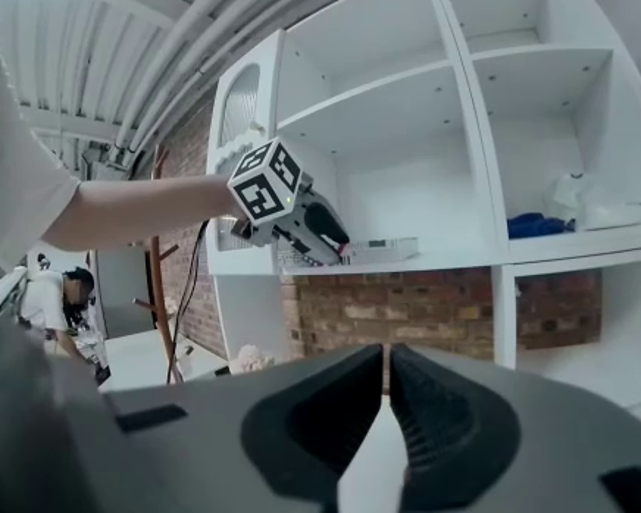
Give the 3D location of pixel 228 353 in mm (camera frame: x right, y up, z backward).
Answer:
(-285, -289, -662)

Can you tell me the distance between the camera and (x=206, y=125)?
4.534 ft

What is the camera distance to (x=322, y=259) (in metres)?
0.357

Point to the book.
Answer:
(385, 250)

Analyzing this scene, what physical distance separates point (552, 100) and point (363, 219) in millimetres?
557

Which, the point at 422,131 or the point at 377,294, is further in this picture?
the point at 377,294

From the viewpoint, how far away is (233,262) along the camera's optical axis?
567mm

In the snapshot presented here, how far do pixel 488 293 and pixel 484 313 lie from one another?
0.060 metres

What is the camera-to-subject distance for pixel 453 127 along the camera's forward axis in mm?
411

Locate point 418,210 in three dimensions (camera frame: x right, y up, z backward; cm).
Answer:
(24.3, 11.5, -51.1)

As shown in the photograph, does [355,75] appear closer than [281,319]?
Yes

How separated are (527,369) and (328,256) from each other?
450 mm

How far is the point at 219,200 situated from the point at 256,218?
0.082m

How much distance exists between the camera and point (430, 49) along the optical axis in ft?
1.420

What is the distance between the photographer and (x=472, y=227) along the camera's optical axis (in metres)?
0.432

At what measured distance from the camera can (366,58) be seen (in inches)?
20.83

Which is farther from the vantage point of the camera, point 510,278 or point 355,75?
point 355,75

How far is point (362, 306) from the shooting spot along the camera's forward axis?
0.719 m
